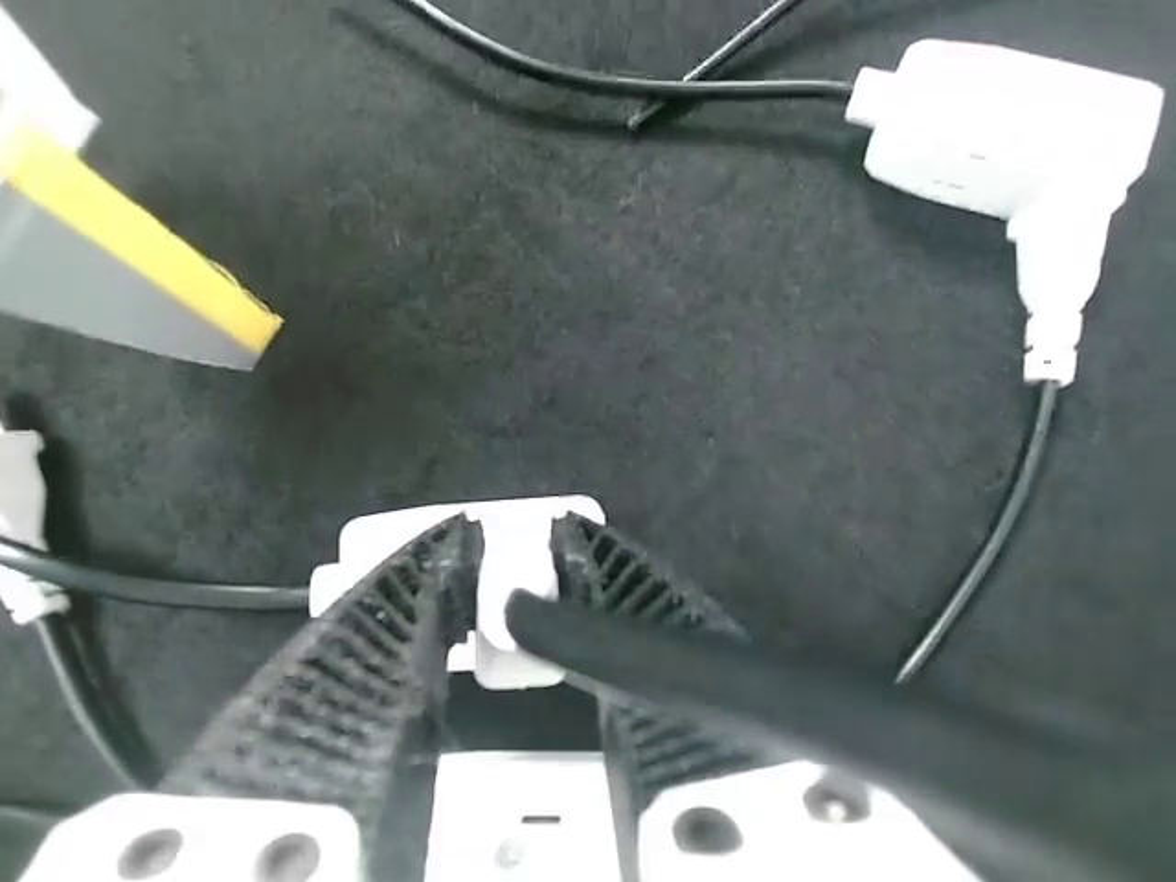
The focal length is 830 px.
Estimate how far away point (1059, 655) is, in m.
0.16
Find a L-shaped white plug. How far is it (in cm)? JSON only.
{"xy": [985, 140], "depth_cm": 16.4}
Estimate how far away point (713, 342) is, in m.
0.18
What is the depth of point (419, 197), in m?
0.19
